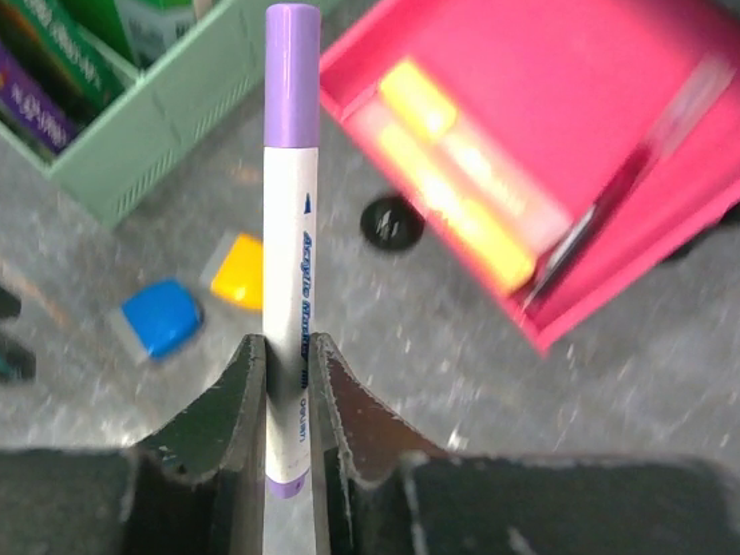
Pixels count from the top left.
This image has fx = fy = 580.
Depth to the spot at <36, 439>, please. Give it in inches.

14.2 inches

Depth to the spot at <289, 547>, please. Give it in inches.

13.6 inches

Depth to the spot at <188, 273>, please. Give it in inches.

15.6 inches

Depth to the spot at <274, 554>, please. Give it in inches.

13.6 inches

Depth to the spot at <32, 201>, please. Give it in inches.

16.2 inches

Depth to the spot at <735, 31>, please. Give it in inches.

9.7 inches

